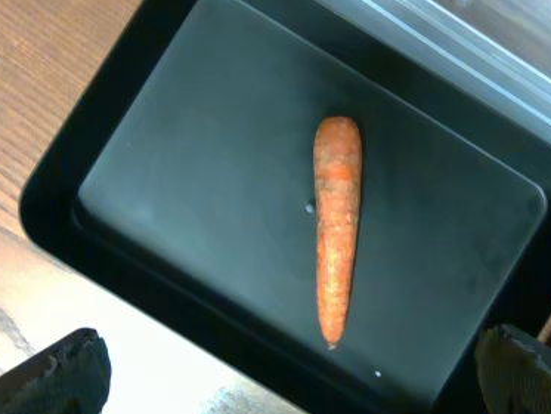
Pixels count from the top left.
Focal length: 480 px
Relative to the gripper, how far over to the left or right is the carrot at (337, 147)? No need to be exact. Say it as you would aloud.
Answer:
right by three centimetres
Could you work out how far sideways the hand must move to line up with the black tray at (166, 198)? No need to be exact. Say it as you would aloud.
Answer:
left by seven centimetres
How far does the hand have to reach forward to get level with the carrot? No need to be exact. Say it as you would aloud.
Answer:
seventeen centimetres
